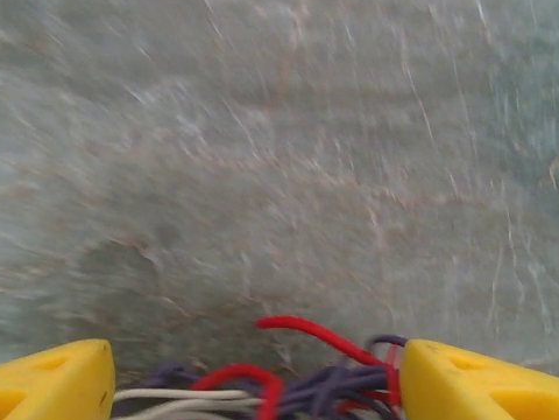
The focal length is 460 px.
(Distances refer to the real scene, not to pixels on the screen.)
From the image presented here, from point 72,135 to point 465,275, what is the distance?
13.0cm

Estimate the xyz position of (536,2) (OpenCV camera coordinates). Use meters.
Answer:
(0.097, -0.078, 0.173)

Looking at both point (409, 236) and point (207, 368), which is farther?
point (409, 236)

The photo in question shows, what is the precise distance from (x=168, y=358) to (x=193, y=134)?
2.45 inches

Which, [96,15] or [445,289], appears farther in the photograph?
[445,289]

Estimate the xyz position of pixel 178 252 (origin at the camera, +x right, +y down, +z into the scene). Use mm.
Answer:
(-28, 12, 126)

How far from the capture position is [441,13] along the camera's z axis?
159 mm

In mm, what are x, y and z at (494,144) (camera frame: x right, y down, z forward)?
(75, -23, 162)

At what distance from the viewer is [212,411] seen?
0.404 feet

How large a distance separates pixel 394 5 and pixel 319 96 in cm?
4.4

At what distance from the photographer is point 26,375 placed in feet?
0.24

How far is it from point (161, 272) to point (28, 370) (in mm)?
51

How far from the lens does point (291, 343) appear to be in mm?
135

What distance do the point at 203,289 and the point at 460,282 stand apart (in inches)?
3.38

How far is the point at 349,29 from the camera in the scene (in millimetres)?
147

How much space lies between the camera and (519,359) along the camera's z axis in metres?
0.16

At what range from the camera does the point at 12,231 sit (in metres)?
0.11

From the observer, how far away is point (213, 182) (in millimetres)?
130

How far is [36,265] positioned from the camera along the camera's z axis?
11.4cm

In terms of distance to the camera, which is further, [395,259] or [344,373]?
[395,259]

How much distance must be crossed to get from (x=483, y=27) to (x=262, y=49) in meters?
0.09
